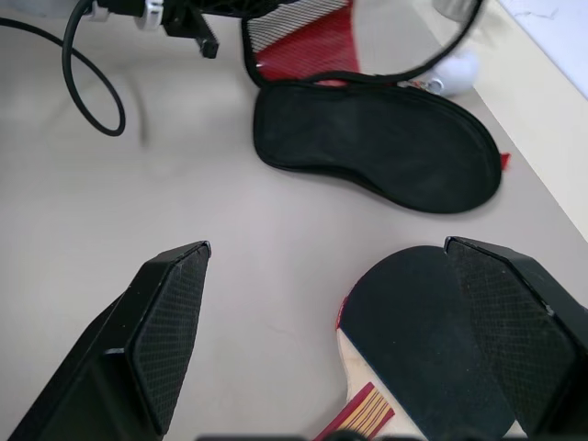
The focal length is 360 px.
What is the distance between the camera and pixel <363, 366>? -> Around 26.3 cm
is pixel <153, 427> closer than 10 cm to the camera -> Yes
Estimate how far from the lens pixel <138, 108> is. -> Around 33.5 cm
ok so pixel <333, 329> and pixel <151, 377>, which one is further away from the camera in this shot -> Pixel <333, 329>
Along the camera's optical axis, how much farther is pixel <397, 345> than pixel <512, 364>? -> Around 19.6 cm
